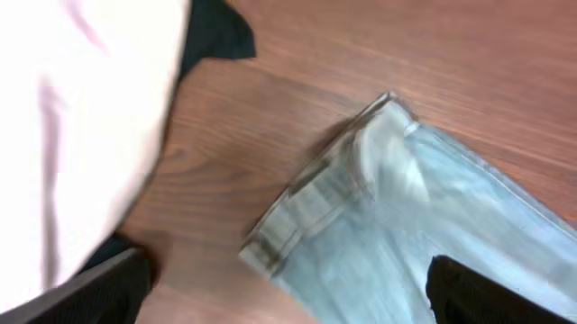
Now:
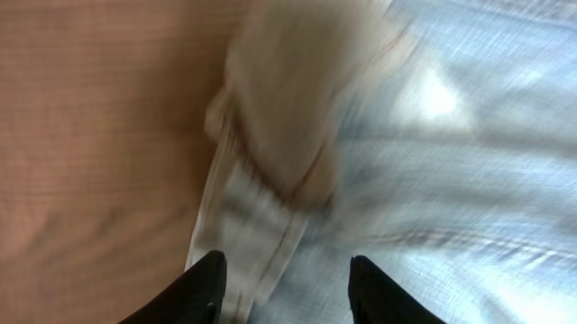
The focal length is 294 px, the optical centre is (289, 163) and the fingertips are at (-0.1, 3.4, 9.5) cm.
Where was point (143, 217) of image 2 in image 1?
[258, 180]
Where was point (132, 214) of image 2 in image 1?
[253, 176]
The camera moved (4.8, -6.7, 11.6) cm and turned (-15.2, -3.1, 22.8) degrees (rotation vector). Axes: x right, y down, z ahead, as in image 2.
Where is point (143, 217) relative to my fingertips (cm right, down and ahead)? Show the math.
Match in image 1: (258, 180)
Lens distortion: small
With the camera's turn undone = (258, 180) rotated by (15.2, 3.1, -22.8) degrees = (267, 111)
Disparity in x = 267 - 143 = 124 px
Pixels from centre = 267 - 289 = -22 px
Depth = (focal length * move right - pixels from centre * move ahead) / disparity = (294 * 4.8 - (-22) * 11.6) / 124 = (1411.2 - (-255.2)) / 124 = 1666.4 / 124 = 13.4 cm
Right of the camera = (x - centre x) * depth / focal length = (143 - 289) * 13.4 / 294 = -6.7 cm
Down from the camera = (y - centre y) * depth / focal length = (217 - 163) * 13.4 / 294 = 2.5 cm
From the fingertips = (right, down, depth) - fingertips = (-6.7, 2.5, 13.4) - (-0.1, 3.4, 9.5) = (-6.6, -0.9, 3.9) cm
Between the fingers? no
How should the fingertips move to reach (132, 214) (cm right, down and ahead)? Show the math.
Match in image 1: (253, 176)
Lens distortion: small
With the camera's turn undone = (253, 176) rotated by (15.2, 3.1, -22.8) degrees = (261, 109)
Disparity in x = 261 - 132 = 129 px
Pixels from centre = 261 - 289 = -28 px
Depth = (focal length * move right - pixels from centre * move ahead) / disparity = (294 * 4.8 - (-28) * 11.6) / 129 = (1411.2 - (-324.8)) / 129 = 1736 / 129 = 13.5 cm
Right of the camera = (x - centre x) * depth / focal length = (132 - 289) * 13.5 / 294 = -7.2 cm
Down from the camera = (y - centre y) * depth / focal length = (214 - 163) * 13.5 / 294 = 2.3 cm
From the fingertips = (right, down, depth) - fingertips = (-7.2, 2.3, 13.5) - (-0.1, 3.4, 9.5) = (-7.1, -1.1, 4.0) cm
Between the fingers? no
